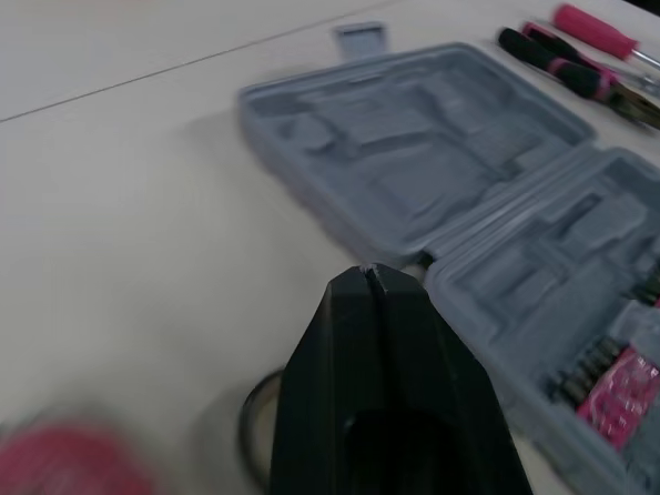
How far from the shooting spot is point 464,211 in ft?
0.727

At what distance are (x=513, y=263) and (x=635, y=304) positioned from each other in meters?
0.061

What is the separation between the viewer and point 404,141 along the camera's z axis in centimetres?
25.4

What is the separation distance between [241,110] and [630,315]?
8.32 inches

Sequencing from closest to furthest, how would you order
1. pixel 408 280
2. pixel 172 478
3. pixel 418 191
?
pixel 408 280 < pixel 172 478 < pixel 418 191

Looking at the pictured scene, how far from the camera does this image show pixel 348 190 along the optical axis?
0.700 ft

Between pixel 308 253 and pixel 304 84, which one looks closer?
pixel 308 253

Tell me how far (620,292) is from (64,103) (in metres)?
0.291

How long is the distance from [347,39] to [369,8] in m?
0.087

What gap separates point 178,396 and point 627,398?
163 mm

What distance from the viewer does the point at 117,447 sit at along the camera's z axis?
115 millimetres

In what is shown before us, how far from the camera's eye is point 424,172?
240 mm

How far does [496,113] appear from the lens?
0.296 meters

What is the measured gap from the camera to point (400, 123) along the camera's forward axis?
10.41 inches

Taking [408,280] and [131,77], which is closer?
[408,280]

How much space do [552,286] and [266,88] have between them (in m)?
0.173

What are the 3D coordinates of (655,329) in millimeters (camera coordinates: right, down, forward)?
(145, 36, 193)

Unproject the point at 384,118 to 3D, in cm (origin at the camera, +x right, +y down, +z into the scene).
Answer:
(3.3, -7.8, 26.2)

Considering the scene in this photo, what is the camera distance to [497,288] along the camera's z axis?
0.625 ft

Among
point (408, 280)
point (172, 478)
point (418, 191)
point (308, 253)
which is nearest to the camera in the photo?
point (408, 280)

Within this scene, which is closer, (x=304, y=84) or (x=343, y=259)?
(x=343, y=259)

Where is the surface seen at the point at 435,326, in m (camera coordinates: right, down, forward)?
(0.017, 0.013, 0.070)

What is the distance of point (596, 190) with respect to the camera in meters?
0.250
